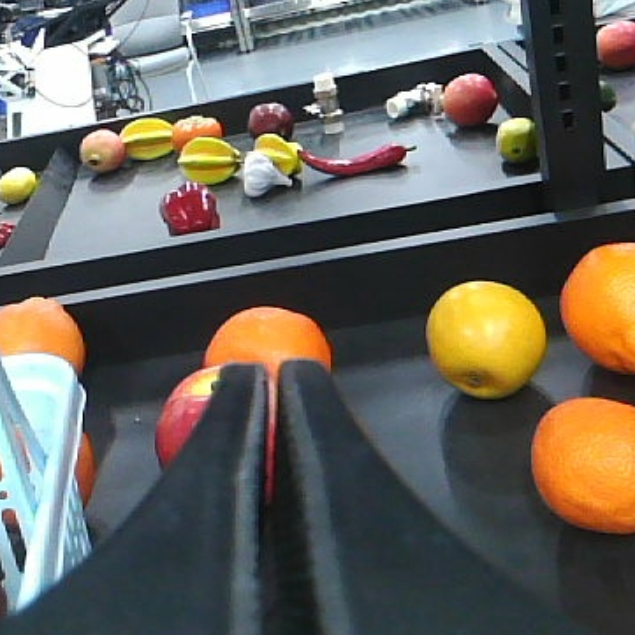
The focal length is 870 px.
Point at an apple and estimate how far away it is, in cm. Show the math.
Position in the image: (470, 99)
Edges: (442, 99), (498, 99)
Span in pixels = 498 - 442 = 56 px
Actual span ≈ 8.0 cm
Depth = focal length × actual span / span in pixels = 870 × 8.0 / 56 = 124.3 cm
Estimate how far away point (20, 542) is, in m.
0.53
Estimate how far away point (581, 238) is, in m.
0.75
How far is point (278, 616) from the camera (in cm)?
7.7
